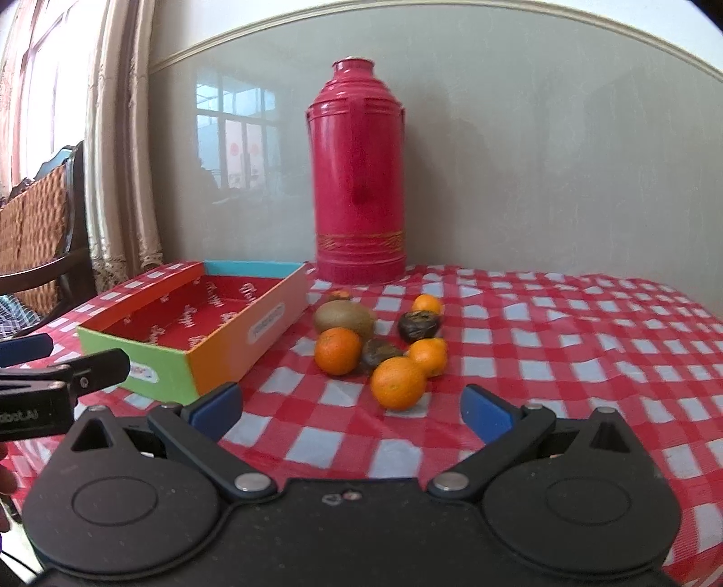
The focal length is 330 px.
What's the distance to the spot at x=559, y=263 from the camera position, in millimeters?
approx. 552 millimeters
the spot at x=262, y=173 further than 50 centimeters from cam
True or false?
true
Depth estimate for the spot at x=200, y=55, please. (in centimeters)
approx. 58 centimeters
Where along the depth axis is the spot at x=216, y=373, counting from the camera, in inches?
approx. 10 inches
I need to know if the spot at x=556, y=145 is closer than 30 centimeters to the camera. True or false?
false
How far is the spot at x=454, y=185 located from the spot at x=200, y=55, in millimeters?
approx. 674 millimeters
